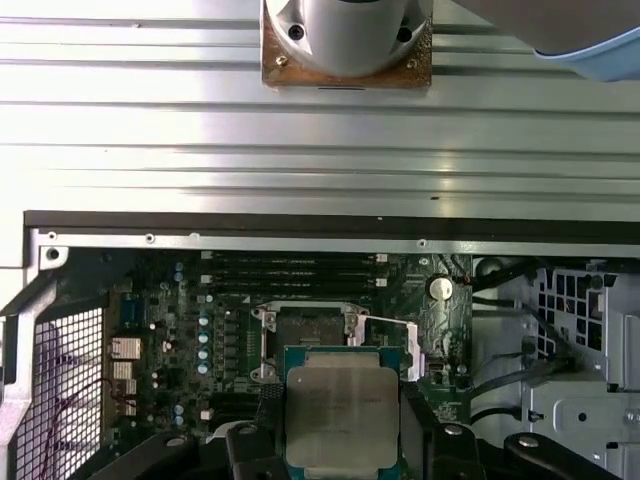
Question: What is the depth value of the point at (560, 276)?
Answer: 32.4 cm

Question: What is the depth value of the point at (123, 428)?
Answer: 33.0 cm

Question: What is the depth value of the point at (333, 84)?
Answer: 37.0 cm

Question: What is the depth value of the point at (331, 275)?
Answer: 34.6 cm

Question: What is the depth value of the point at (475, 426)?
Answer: 35.8 cm

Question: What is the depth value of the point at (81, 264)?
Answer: 23.1 cm

